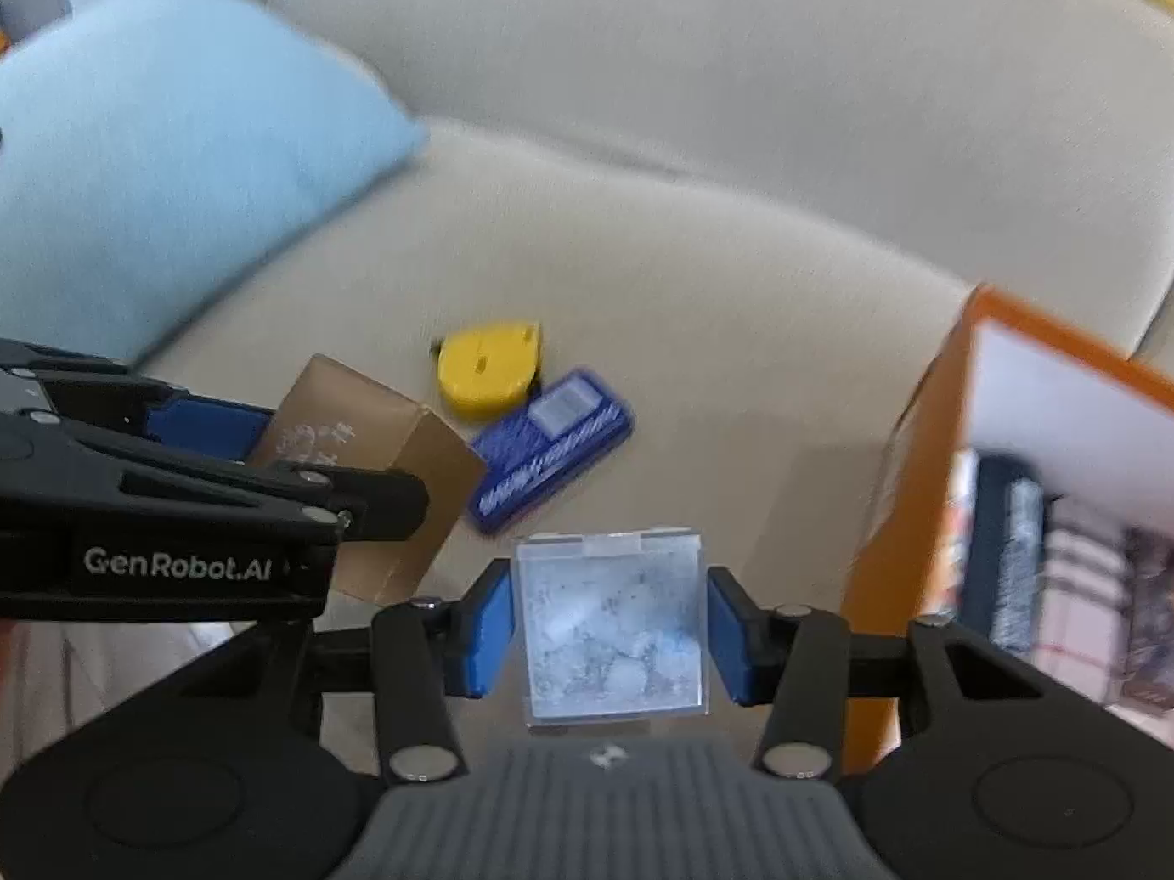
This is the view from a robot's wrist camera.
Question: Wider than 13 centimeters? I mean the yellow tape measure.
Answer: No

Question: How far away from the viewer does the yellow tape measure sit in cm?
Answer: 31.2 centimeters

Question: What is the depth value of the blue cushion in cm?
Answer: 30.7 centimeters

